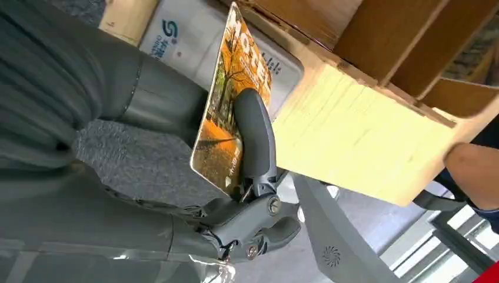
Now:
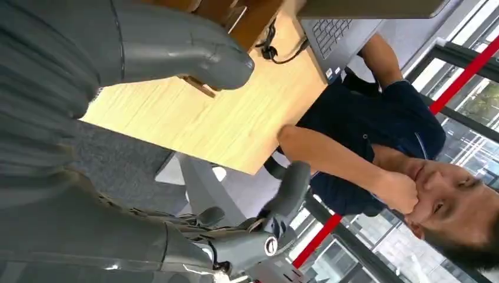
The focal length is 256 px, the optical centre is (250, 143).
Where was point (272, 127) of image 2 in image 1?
[443, 148]
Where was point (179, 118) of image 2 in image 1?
[340, 143]
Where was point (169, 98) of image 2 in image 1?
[335, 121]
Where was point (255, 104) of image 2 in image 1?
[426, 120]
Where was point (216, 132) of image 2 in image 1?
[375, 158]
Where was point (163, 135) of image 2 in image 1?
[321, 165]
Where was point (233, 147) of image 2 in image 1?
[391, 174]
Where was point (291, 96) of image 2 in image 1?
hidden
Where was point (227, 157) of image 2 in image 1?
[382, 186]
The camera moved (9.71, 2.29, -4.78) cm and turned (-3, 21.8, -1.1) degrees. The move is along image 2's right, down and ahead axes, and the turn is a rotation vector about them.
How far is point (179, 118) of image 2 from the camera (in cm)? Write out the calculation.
Same point in image 1: (340, 143)
Lens distortion: small
Without the rotation = (340, 143) rotated by (3, -21.8, 1.1) degrees = (239, 131)
Shift in x = 239 - 179 = 60 px
Pixels from centre = 239 - 250 = -11 px
Depth = (focal length × move right - pixels from centre × move ahead) / shift = (256 × 9.71 - (-11) × (-4.78)) / 60 = (2485.76 - 52.58) / 60 = 2433.18 / 60 = 40.6 cm
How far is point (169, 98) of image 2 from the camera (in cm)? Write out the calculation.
Same point in image 1: (335, 121)
Lens distortion: small
Without the rotation = (335, 121) rotated by (3, -21.8, 1.1) degrees = (235, 109)
Shift in x = 235 - 169 = 66 px
Pixels from centre = 235 - 250 = -15 px
Depth = (focal length × move right - pixels from centre × move ahead) / shift = (256 × 9.71 - (-15) × (-4.78)) / 66 = (2485.76 - 71.7) / 66 = 2414.06 / 66 = 36.6 cm
